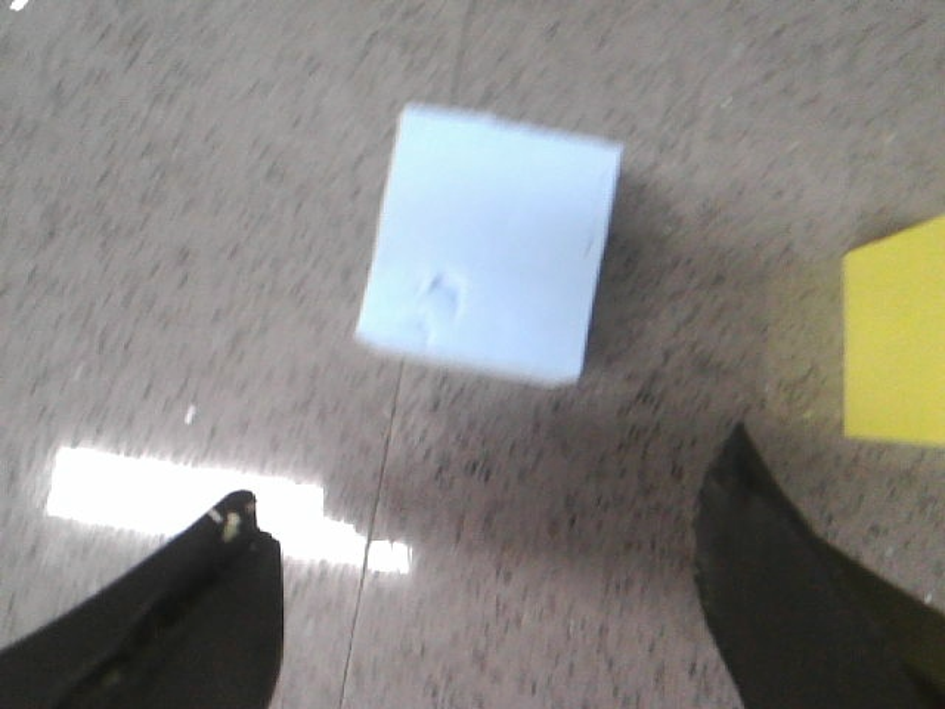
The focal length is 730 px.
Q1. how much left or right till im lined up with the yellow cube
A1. 5.0 in to the right.

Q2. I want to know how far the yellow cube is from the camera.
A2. Roughly 8.8 in from the viewpoint.

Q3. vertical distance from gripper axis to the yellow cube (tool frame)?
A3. Approximately 0.4 in up.

